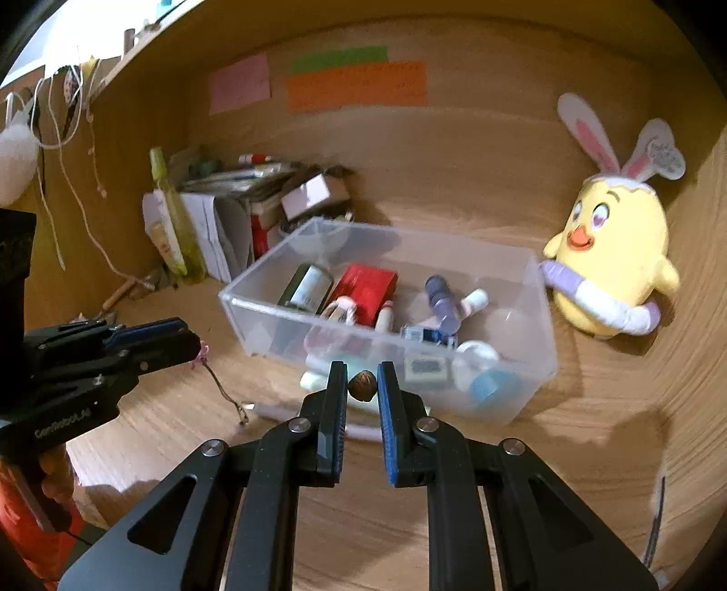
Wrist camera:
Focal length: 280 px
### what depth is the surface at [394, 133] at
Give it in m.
0.327

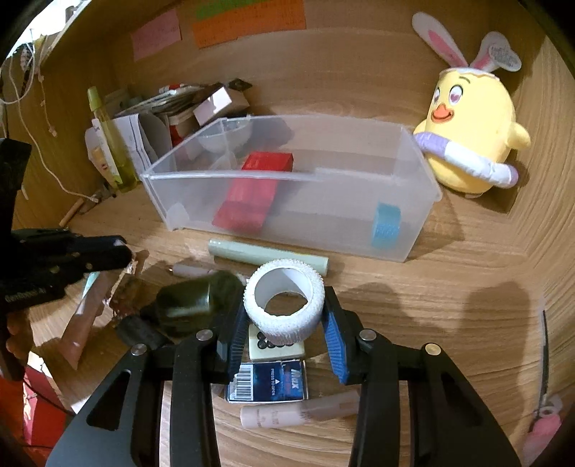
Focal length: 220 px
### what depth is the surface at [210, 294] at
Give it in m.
0.114

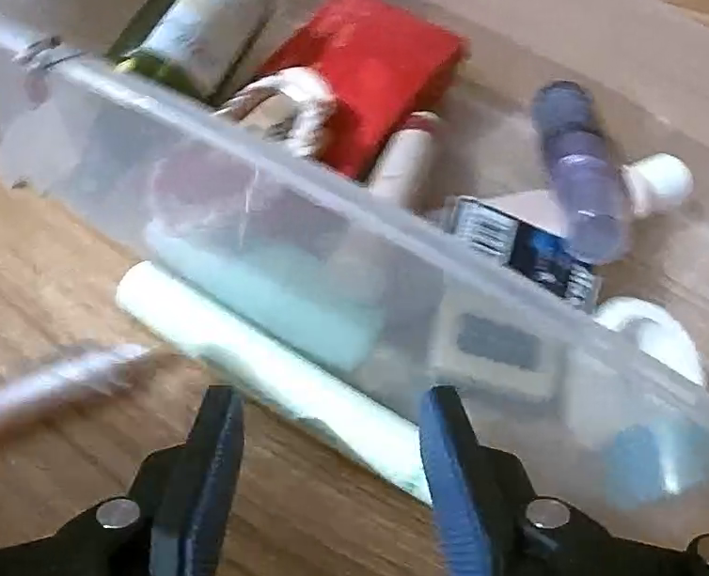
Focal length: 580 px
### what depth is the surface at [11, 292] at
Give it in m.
0.157

